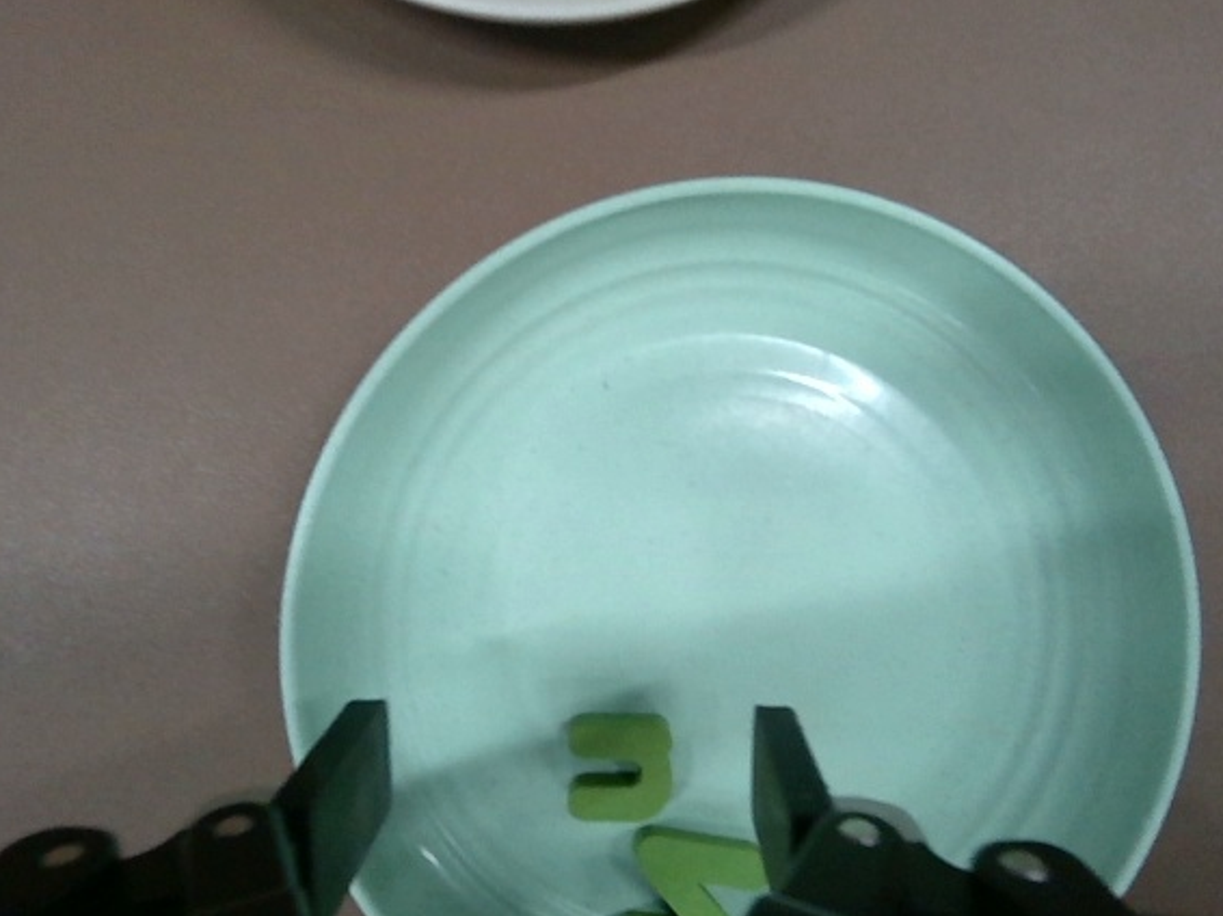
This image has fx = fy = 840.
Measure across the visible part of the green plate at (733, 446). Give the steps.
True span ≈ 19.1 cm
Edge pixels: (284, 611), (1176, 501)
Span in pixels = sqrt((1176 - 284)^2 + (611 - 501)^2) = 899 px
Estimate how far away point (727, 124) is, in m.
0.204
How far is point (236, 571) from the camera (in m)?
0.198
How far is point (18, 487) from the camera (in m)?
0.196
